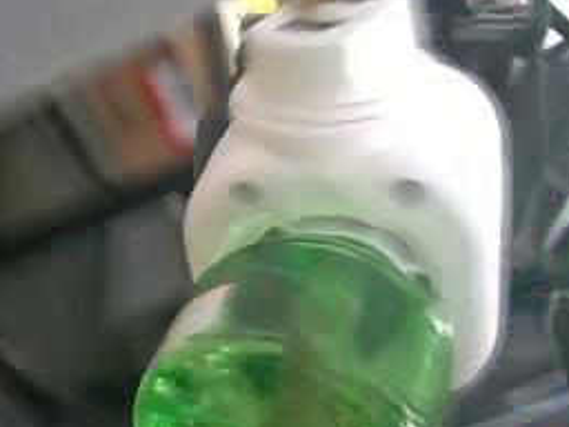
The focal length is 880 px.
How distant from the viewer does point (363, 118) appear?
0.130 m

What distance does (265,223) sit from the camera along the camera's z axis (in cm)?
13.1

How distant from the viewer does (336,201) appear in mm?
130

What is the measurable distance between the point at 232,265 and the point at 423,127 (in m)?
0.036

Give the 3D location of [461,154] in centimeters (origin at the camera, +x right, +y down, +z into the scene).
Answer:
(2.6, -0.9, 13.4)

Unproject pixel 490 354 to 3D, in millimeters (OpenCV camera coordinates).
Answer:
(34, 23, 148)

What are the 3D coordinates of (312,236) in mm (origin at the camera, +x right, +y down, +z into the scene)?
(4, 3, 126)

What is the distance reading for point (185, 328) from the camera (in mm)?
109

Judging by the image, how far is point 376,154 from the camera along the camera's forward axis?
5.03 inches

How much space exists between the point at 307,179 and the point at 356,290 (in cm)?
2.1

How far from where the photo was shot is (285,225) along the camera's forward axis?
0.130m

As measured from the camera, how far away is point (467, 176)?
132 millimetres

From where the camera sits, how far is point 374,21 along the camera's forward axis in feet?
0.447

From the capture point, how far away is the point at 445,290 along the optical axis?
13.4 centimetres
